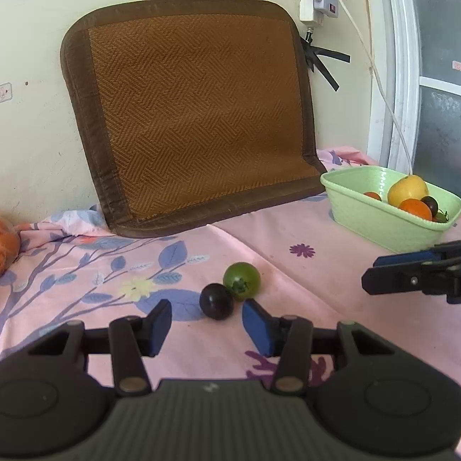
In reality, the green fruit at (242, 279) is 2.5 cm wide.
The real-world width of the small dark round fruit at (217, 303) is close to 2.2 cm.
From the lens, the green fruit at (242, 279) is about 18.5 cm away.
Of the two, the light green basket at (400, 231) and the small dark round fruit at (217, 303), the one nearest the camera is the small dark round fruit.
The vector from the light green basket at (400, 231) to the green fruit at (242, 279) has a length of 17.2 cm.
